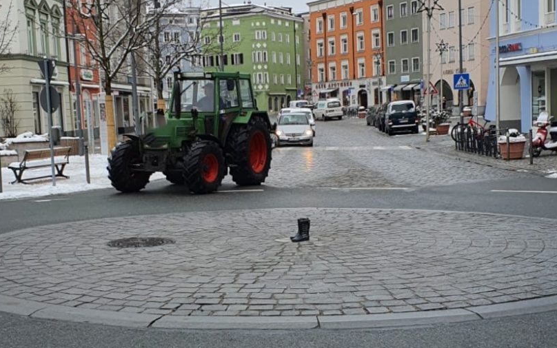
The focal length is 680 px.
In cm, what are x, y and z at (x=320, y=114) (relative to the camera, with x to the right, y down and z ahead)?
(419, -597, 6812)

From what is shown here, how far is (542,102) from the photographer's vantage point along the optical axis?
97.1 feet

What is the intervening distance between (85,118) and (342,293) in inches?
1682

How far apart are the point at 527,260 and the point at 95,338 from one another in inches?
170

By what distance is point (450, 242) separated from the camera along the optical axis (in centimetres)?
782

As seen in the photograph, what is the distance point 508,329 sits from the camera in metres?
4.93

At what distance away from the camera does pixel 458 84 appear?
2952cm

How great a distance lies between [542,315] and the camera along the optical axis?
5.25 m

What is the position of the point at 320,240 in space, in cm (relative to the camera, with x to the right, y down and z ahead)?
(49, 79, 807)

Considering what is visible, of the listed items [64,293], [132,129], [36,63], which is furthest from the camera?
[132,129]

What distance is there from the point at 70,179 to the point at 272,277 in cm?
1316

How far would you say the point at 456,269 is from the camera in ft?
21.5

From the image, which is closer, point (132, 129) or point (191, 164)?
point (191, 164)

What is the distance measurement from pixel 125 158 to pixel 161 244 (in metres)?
6.53

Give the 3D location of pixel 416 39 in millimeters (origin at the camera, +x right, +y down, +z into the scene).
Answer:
(15118, -14792, 74532)

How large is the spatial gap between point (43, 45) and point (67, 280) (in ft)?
119

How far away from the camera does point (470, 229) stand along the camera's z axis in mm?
8662

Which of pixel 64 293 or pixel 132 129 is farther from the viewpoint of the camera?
pixel 132 129

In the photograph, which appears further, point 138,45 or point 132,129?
point 132,129

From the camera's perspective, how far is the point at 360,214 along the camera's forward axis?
10235mm

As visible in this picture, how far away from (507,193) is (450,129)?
76.5 ft

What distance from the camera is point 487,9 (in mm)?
58619

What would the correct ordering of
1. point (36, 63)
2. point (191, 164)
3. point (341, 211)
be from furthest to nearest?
point (36, 63) > point (191, 164) > point (341, 211)
